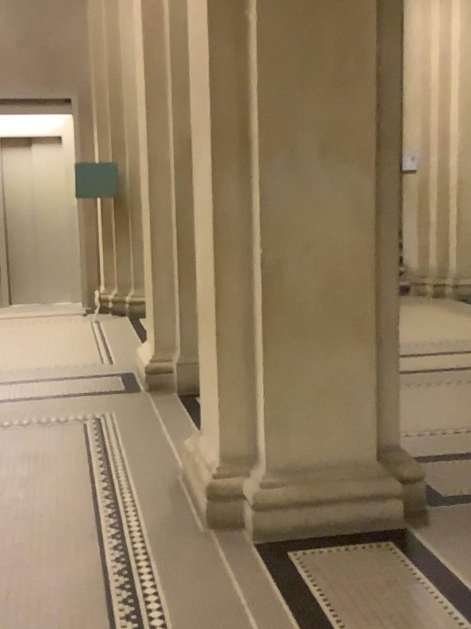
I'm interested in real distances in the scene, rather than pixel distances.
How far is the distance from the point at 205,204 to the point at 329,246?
61cm

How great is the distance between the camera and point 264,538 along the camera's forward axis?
3.88 m

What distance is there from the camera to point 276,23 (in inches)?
145

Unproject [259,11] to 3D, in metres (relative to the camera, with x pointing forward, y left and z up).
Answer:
(3.67, -0.10, 1.30)

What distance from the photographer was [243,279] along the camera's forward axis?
3938 mm

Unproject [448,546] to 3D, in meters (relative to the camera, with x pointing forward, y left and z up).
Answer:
(3.80, -0.92, -1.00)

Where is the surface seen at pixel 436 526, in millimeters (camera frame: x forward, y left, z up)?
(4014, -914, -960)

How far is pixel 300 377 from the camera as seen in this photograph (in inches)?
155

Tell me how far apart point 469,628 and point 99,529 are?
5.61 ft

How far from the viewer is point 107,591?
3.43 meters

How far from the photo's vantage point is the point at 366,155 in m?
3.85

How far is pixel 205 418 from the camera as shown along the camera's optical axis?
4185mm

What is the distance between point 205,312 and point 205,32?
1.29 meters

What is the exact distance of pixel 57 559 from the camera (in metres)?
3.73

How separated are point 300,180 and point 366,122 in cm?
39

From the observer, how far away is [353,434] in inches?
160
